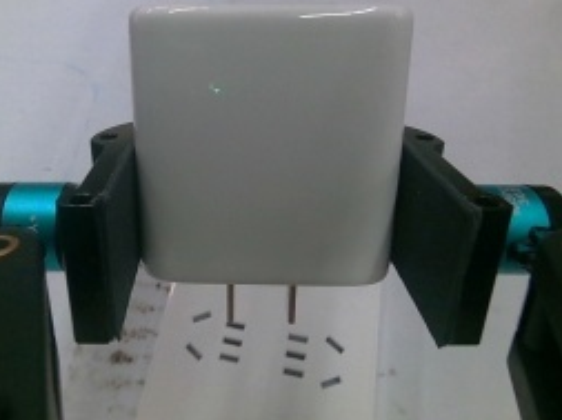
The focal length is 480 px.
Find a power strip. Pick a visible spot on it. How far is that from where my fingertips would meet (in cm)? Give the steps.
Where the fingertips would meet: pixel (261, 183), depth: about 11.2 cm
Power strip: pixel (269, 350), depth: about 19.0 cm
Forward = object depth - fingertip depth = 19.0 - 11.2 = 7.8 cm
Right of the fingertips: about 1.1 cm
Down from the fingertips: about 7.1 cm
Distance = sqrt(forward^2 + right^2 + down^2) = sqrt(7.8^2 + 1.1^2 + 7.1^2) = 10.6 cm
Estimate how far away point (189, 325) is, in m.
0.198
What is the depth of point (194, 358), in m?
0.191
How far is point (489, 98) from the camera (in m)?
0.274
